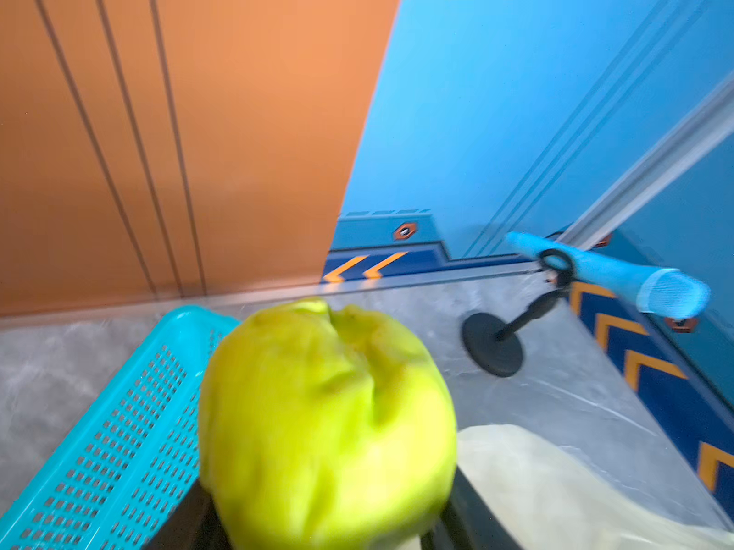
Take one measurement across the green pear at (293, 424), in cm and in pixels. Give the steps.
Actual span ~ 5.5 cm
Endpoints: (198, 424), (455, 424)
Span in pixels = 455 - 198 = 257 px
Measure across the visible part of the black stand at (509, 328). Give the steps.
Actual span ~ 20.4 cm
Endpoints: (474, 360), (573, 273)
Span in pixels = sqrt((573 - 474)**2 + (360 - 273)**2) = 132 px
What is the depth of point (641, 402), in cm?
63.7
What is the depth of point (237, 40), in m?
0.264
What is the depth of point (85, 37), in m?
0.235
